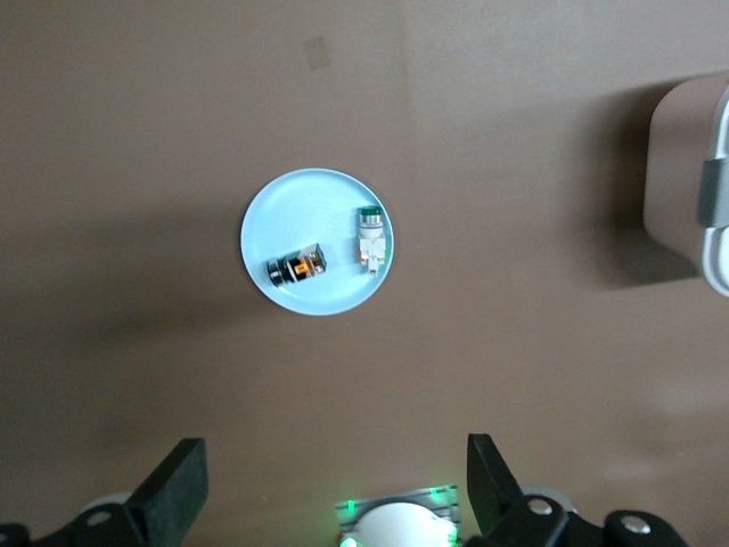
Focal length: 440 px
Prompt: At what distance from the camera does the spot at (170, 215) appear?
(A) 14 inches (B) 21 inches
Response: B

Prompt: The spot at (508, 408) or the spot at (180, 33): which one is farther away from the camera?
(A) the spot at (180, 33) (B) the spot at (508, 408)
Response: B

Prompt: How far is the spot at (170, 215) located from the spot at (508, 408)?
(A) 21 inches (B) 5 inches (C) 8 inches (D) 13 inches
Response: A

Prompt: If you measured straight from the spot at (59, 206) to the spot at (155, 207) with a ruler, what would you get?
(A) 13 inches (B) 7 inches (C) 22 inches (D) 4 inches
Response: D

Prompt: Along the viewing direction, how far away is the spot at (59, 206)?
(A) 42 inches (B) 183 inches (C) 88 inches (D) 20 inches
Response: D

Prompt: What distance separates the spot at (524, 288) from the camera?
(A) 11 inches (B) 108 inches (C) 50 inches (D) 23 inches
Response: D

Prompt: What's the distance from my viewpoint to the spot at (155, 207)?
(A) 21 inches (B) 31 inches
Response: A

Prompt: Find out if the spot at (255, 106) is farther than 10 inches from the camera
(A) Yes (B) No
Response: A

